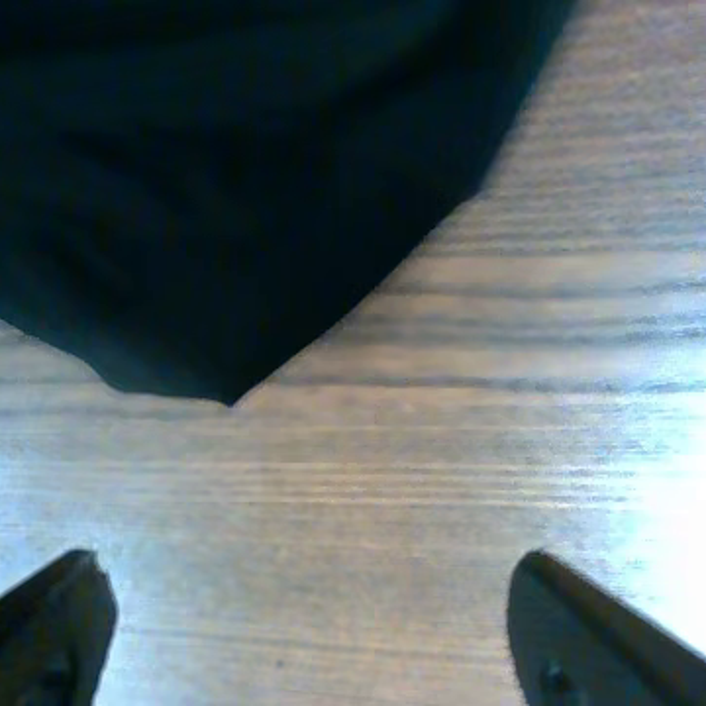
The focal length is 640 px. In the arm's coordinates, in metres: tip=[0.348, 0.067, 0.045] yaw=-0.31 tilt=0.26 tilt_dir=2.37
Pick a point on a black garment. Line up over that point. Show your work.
Black garment: at (151, 173)
Going straight down, the gripper lands at: (363, 434)
Offset right in the image ≈ -0.048 m
Offset up in the image ≈ 0.057 m
Image right, in the arm's axes = (cos(yaw), sin(yaw)) = (cos(-0.31), sin(-0.31)) = (0.952, -0.305)
Image up, in the arm's axes = (-sin(yaw), cos(yaw)) = (0.305, 0.952)
Move = offset right * image right + offset up * image up = -0.048 * (0.952, -0.305) + 0.057 * (0.305, 0.952) = (-0.028, 0.069) m
Target = tip + move = (0.348, 0.067) + (-0.028, 0.069) = (0.320, 0.136) m
Length of the move = sqrt((-0.028)^2 + 0.069^2) = 0.074 m
Lined up to begin with (within 0.02 m)? 0.074 >= 0.02, so no
